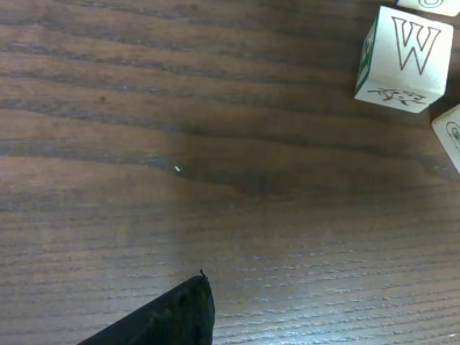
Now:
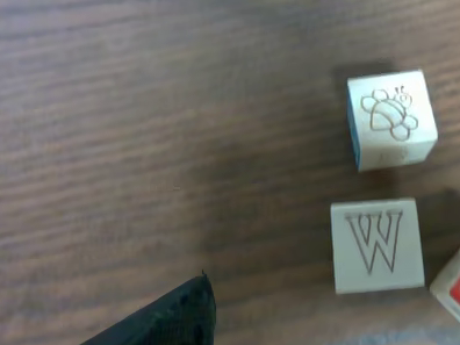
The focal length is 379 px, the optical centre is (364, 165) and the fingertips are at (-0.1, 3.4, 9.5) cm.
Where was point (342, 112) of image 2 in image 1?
out of view
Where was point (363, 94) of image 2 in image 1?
out of view
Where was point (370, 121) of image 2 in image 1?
out of view
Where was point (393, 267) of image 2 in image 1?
[422, 71]
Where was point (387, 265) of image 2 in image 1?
[417, 68]
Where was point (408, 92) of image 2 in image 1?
out of view
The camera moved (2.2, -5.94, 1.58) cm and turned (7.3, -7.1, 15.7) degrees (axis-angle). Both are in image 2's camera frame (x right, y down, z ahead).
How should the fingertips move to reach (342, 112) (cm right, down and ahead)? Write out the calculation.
Same point in image 1: out of view, so can't triangulate
Depth by eye ≈ 17.7 cm
Right of the camera = (x - centre x) × depth / focal length = (342 - 364) × 17.7 / 379 = -1.0 cm
Down from the camera = (y - centre y) × depth / focal length = (112 - 165) × 17.7 / 379 = -2.5 cm
Offset = (right, down, depth) - fingertips = (-1.0, -2.5, 17.7) - (-0.1, 3.4, 9.5) = (-0.9, -5.9, 8.2) cm
Would closing now pinch that exact spot? no
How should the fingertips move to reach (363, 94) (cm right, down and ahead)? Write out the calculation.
Same point in image 1: out of view, so can't triangulate
Depth by eye ≈ 14.7 cm
Right of the camera = (x - centre x) × depth / focal length = (363 - 364) × 14.7 / 379 = 0.0 cm
Down from the camera = (y - centre y) × depth / focal length = (94 - 165) × 14.7 / 379 = -2.8 cm
Offset = (right, down, depth) - fingertips = (0.0, -2.8, 14.7) - (-0.1, 3.4, 9.5) = (0.1, -6.2, 5.2) cm
Would closing now pinch that exact spot? no
